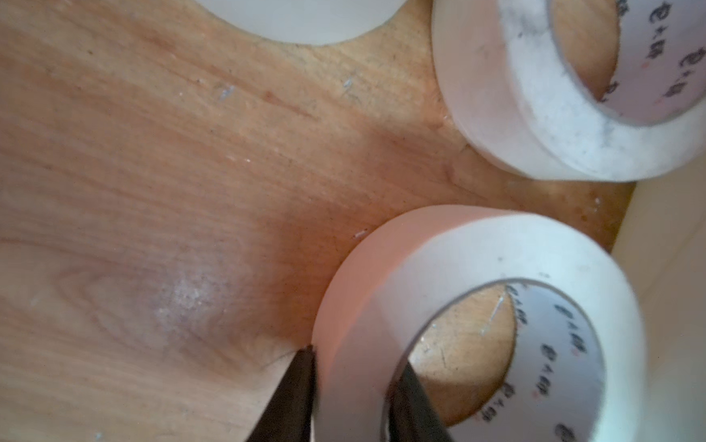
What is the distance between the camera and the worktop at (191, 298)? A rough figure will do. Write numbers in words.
Ninety-nine millimetres
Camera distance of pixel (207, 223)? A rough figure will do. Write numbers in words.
Ninety-seven millimetres
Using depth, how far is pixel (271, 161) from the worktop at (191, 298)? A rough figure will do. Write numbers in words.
Fifty-five millimetres
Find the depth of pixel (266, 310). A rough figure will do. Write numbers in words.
One hundred five millimetres
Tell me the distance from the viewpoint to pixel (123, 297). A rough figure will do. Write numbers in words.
Ninety-four millimetres
